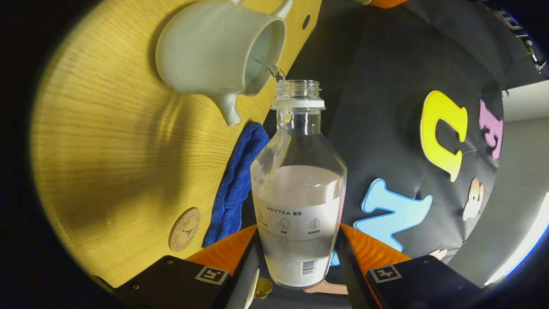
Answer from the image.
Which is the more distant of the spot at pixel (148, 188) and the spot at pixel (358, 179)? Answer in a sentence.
The more distant is the spot at pixel (358, 179).
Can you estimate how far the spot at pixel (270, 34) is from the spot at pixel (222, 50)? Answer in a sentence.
I get 4.7 cm.
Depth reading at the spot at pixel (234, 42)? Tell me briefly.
Approximately 6.8 cm.
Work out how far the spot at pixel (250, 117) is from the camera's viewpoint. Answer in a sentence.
The spot at pixel (250, 117) sits about 37.7 cm away.
